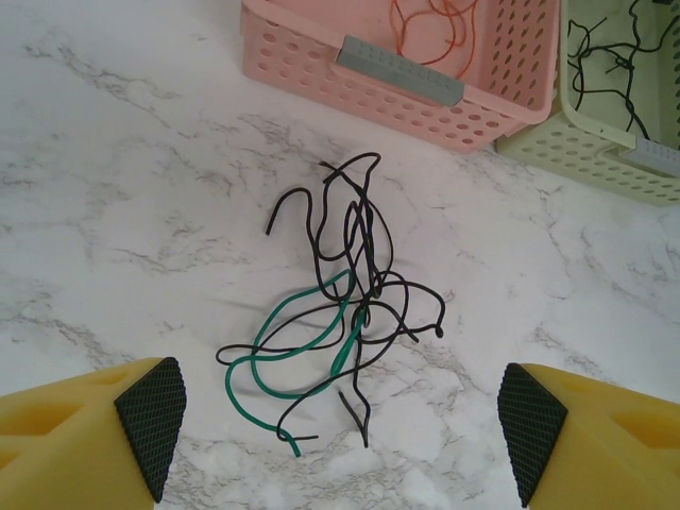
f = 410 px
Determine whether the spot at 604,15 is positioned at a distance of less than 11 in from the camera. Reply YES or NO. NO
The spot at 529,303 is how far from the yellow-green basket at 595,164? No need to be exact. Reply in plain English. About 5 in, straight-line.
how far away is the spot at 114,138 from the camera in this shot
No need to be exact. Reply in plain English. It's roughly 11 in from the lens.
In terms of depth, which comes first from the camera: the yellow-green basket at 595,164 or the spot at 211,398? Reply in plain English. The spot at 211,398 is closer to the camera.
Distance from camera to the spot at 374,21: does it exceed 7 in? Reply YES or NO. YES
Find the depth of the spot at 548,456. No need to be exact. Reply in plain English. 3 in.
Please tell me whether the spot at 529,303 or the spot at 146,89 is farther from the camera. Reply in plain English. The spot at 529,303 is more distant.
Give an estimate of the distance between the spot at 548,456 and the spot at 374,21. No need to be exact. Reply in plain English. Close to 14 in.
